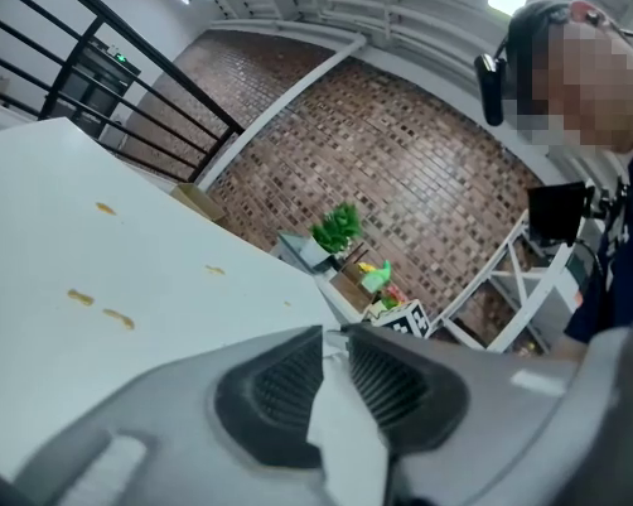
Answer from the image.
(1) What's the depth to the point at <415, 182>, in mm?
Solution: 1162 mm, roughly.
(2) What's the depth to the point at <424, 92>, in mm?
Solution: 1126 mm, roughly.
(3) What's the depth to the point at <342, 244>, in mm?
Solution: 715 mm, roughly.
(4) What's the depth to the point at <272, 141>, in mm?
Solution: 1520 mm, roughly.
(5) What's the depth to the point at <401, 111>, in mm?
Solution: 1190 mm, roughly.
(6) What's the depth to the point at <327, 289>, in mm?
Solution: 720 mm, roughly.
